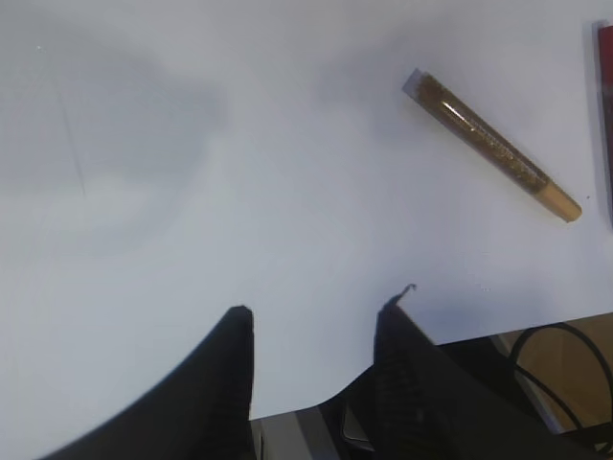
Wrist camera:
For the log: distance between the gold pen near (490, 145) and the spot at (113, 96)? 20.2 cm
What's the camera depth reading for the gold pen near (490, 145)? 26.6 cm
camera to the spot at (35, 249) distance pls 24.0 cm
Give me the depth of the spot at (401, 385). 9.3 cm
